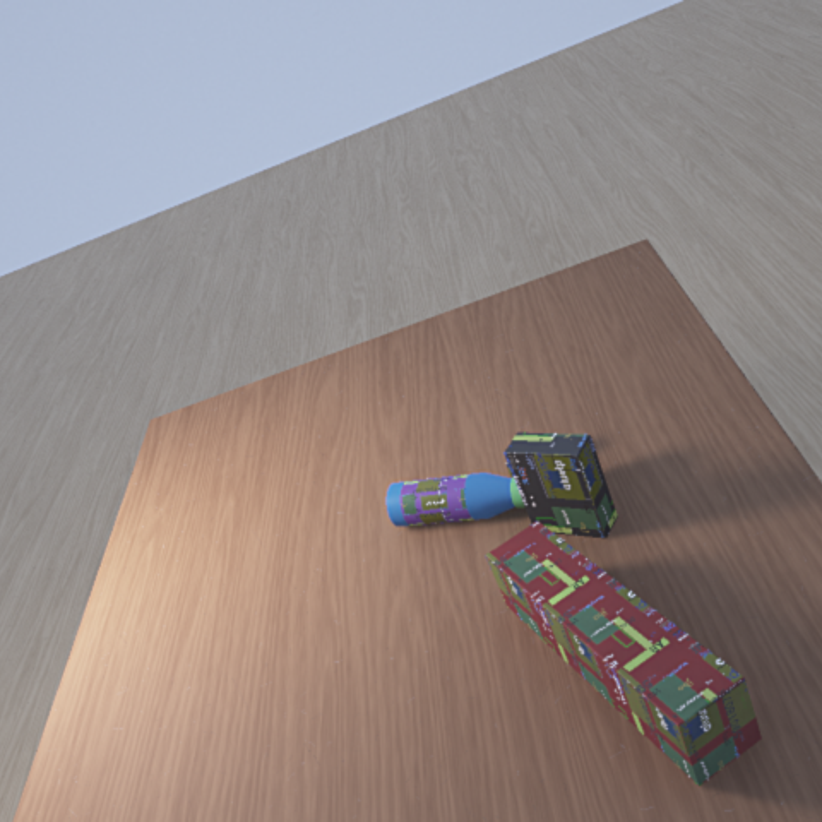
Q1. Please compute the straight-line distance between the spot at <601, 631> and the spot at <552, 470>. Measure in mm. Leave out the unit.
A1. 183

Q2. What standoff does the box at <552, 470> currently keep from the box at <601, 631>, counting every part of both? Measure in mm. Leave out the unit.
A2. 46

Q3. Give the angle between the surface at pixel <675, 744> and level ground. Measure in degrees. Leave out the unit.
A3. 89

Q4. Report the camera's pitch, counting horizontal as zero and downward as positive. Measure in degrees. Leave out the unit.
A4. 29

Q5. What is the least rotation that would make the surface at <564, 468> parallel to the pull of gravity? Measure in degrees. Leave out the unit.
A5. 0

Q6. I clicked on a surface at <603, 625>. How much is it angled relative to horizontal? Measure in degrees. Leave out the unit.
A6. 0

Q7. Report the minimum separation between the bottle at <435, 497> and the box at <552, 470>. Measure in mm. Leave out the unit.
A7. 9

